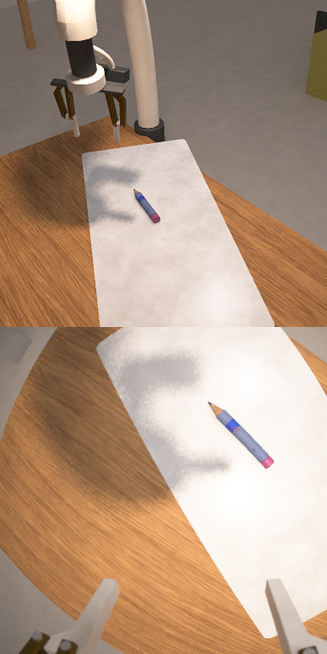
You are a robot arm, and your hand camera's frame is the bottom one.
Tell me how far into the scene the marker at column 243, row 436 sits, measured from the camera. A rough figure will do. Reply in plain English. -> The z-distance from the camera to the marker at column 243, row 436 is 11 inches.
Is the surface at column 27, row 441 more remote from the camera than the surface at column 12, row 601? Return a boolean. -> False
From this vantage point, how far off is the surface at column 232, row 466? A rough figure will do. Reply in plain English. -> The range from the camera to the surface at column 232, row 466 is 12 inches.
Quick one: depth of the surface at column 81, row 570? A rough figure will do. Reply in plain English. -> The surface at column 81, row 570 has a depth from the camera of 16 inches.
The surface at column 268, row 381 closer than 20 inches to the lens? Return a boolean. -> True
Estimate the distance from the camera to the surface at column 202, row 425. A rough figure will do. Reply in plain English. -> Looking through the camera, the surface at column 202, row 425 is about 12 inches away.
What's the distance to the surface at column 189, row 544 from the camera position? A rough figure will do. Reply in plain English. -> From the lens, the surface at column 189, row 544 is about 14 inches away.
